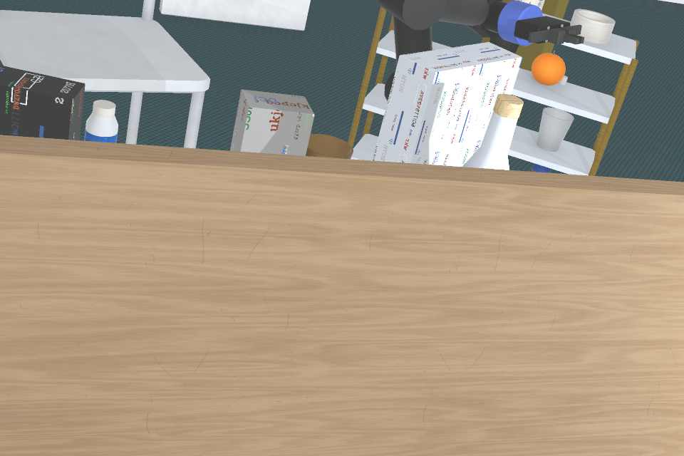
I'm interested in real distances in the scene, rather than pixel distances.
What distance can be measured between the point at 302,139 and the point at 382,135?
0.467ft

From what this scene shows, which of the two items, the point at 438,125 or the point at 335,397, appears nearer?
the point at 335,397

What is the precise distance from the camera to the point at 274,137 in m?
1.284

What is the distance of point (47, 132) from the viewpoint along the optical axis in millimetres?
1213

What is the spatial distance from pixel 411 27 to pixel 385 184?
81.8 centimetres

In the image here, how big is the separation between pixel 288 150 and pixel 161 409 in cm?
73.8

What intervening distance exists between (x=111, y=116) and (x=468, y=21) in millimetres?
600

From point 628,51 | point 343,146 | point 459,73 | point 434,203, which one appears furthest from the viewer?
point 628,51

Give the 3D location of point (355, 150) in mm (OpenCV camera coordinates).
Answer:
(35, -195, 2468)

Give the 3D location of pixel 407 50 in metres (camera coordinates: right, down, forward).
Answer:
(0.091, -0.249, 1.375)

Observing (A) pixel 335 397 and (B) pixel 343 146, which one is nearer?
(A) pixel 335 397

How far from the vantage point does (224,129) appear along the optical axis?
10.352 ft

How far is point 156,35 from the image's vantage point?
95.03 inches

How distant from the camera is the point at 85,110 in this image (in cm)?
304.5

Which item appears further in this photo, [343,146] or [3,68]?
[343,146]

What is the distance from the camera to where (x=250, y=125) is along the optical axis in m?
1.266

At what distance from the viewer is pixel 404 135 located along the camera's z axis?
1174 millimetres

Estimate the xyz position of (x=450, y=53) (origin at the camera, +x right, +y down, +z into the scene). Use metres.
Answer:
(0.133, -0.214, 1.202)

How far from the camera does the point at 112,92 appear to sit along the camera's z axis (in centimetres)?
321.2

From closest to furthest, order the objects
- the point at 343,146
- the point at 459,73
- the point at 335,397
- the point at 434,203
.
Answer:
the point at 434,203, the point at 335,397, the point at 459,73, the point at 343,146

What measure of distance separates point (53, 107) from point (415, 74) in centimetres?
44.3

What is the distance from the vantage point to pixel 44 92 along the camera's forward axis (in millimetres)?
1196

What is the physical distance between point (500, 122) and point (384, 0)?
1.166ft
